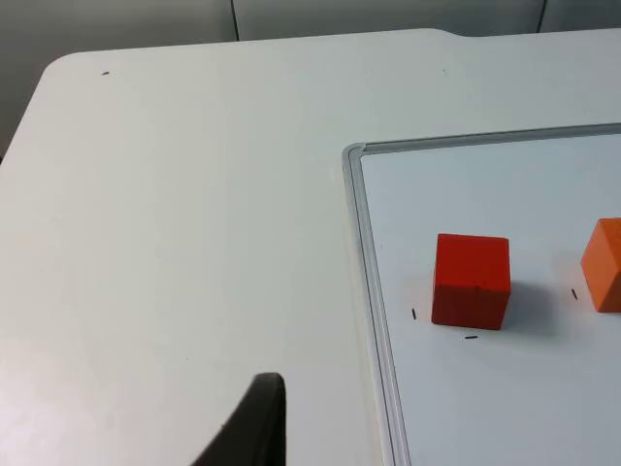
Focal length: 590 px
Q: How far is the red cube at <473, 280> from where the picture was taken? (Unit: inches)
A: about 16.2in
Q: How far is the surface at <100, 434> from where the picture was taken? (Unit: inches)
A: about 16.2in
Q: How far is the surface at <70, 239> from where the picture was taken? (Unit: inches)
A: about 21.1in
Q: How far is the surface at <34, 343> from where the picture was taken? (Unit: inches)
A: about 18.3in
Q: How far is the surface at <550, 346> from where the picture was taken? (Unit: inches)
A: about 17.0in
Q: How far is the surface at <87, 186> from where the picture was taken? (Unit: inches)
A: about 22.9in
